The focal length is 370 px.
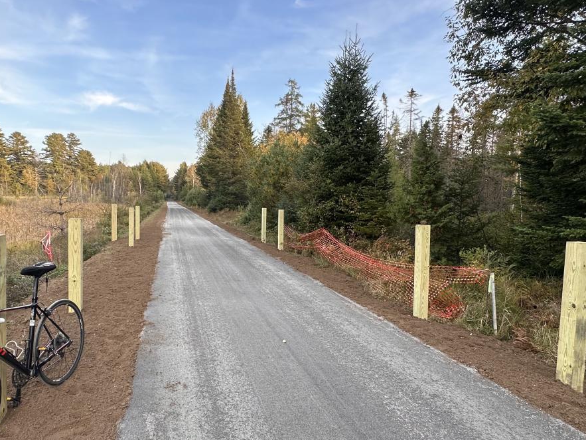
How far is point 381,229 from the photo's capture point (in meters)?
10.6

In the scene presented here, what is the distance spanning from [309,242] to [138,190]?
42.2 m

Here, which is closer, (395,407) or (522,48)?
(395,407)

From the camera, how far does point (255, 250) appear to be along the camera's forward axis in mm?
11622

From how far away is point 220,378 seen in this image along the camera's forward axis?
129 inches

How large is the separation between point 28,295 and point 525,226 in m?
8.45

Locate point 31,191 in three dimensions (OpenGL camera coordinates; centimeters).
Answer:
(-3135, 337, -4019)

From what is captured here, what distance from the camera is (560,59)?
7484 millimetres

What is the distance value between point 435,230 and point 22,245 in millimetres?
11629

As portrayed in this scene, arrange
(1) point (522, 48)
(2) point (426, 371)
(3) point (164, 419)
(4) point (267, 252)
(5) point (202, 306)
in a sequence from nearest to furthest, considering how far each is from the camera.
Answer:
(3) point (164, 419)
(2) point (426, 371)
(5) point (202, 306)
(1) point (522, 48)
(4) point (267, 252)

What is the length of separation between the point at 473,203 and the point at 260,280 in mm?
5976

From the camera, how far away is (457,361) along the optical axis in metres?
3.97

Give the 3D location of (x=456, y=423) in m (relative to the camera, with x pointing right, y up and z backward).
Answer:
(1.15, -1.48, -2.81)

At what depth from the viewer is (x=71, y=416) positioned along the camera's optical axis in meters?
2.53

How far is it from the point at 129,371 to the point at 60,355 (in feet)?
2.15

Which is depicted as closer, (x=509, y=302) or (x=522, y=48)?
(x=509, y=302)

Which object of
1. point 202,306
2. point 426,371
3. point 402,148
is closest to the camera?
point 426,371

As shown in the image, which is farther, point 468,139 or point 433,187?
point 468,139

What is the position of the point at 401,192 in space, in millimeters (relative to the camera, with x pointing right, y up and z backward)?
(3849, 1010, -14201)

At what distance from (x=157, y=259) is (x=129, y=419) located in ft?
23.6

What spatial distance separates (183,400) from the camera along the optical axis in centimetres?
286

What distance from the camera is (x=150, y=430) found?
96.3 inches

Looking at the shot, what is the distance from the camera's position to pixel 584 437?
278 centimetres
